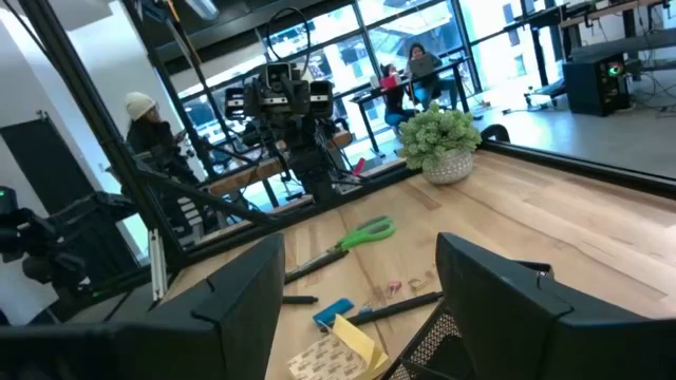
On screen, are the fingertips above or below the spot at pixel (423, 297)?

above

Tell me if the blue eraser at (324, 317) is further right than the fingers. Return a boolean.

false

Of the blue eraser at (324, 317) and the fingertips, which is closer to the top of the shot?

the fingertips

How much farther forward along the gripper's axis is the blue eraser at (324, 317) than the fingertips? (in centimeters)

22.7 cm

